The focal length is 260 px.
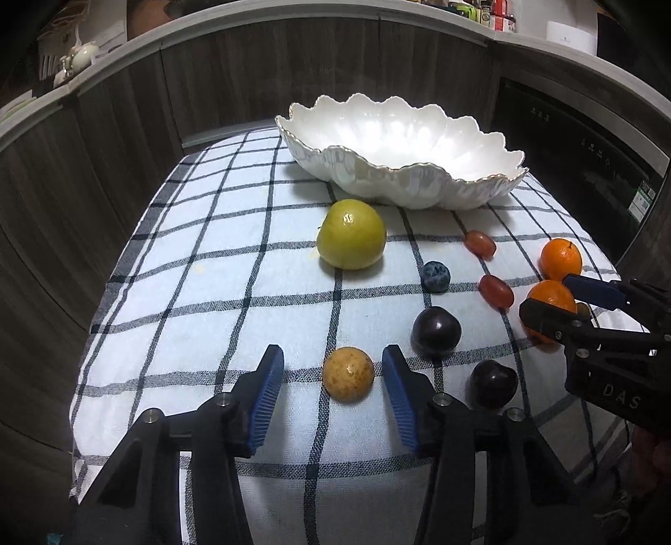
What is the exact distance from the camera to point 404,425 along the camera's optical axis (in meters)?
0.080

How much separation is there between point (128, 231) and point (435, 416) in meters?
1.136

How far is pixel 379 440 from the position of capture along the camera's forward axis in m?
0.110

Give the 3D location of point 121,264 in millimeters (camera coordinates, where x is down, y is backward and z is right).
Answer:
(-20, -181, -197)

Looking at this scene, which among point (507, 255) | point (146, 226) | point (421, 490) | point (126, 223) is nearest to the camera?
point (421, 490)

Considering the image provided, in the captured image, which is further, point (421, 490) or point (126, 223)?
point (126, 223)

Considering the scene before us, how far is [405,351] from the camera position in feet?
0.465

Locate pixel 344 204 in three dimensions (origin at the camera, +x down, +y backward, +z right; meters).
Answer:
(-0.053, -0.161, 0.008)

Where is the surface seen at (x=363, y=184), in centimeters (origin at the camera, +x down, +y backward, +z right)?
(-7.9, -18.9, 2.4)

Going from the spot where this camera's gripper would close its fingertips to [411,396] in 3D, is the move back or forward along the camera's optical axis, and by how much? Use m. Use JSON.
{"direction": "back", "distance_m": 0.049}

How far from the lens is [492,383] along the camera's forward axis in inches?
4.16

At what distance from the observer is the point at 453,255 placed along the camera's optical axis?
7.62 inches

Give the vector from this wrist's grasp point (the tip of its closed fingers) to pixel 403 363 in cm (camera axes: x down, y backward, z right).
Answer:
(-0.1, 2.6, 3.1)

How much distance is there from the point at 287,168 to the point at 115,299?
0.236 m

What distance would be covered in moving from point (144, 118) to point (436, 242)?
0.839 m

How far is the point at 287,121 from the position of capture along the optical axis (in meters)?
0.244

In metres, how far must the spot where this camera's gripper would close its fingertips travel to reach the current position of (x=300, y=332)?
0.028

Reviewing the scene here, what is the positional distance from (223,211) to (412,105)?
2.281ft

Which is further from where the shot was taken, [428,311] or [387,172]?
[387,172]

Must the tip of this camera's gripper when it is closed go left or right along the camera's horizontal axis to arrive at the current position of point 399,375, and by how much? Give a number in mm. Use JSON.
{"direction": "right", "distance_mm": 27}

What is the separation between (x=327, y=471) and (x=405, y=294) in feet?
0.395

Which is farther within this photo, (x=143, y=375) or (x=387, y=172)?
(x=387, y=172)

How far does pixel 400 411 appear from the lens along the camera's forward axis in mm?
88

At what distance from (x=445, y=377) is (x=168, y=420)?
0.136 meters

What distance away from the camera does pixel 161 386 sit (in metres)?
0.122

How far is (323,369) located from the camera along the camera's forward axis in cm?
12.2

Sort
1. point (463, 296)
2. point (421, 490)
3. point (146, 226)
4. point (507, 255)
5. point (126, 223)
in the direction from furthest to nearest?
point (126, 223) > point (146, 226) > point (507, 255) > point (463, 296) > point (421, 490)
